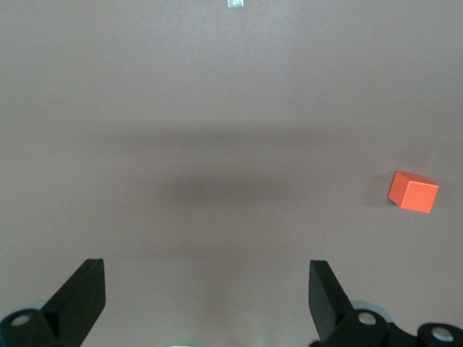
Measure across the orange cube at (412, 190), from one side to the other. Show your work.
True size ≈ 6.2 cm
Opposite edges: (407, 209), (418, 174)
Apparent size = √((418 - 407)² + (209 - 174)²) = 37 px
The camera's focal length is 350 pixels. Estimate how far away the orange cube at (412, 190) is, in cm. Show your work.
Depth = focal length · true size / apparent size = 350 · 6.2 / 37 = 58.6 cm
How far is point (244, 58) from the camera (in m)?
0.547
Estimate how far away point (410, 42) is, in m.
0.541
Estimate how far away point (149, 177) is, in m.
0.591
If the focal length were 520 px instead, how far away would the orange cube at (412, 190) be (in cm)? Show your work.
Depth = focal length · true size / apparent size = 520 · 6.2 / 37 = 87.1 cm
